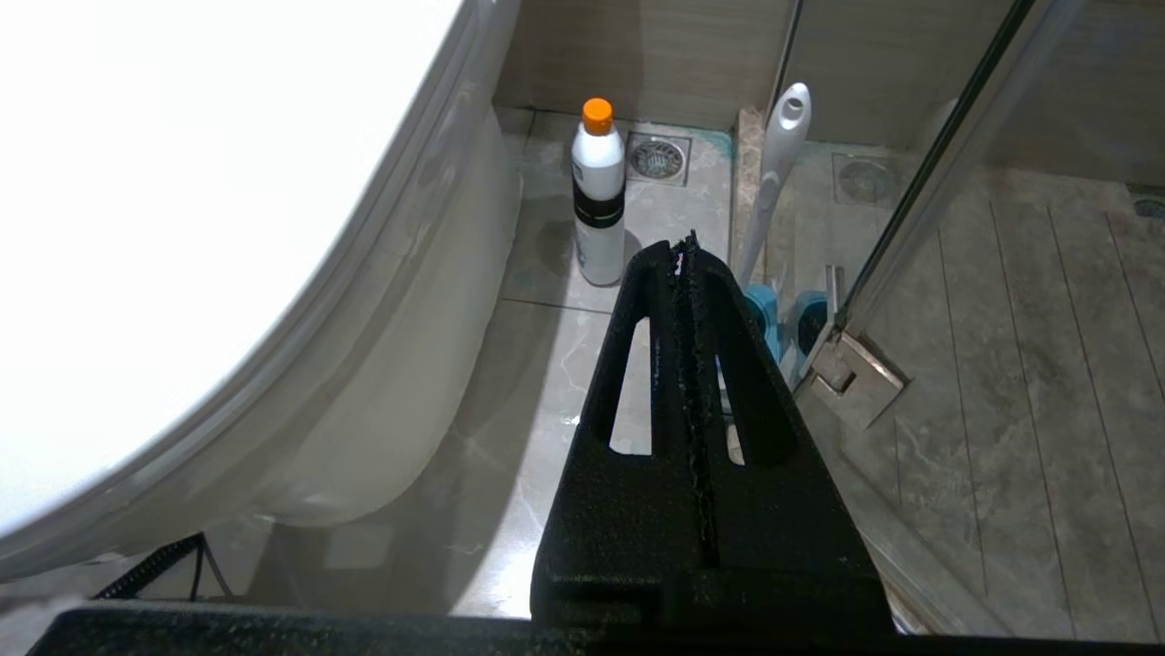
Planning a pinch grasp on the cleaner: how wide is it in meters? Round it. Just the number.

0.06

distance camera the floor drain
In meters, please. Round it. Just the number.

1.03

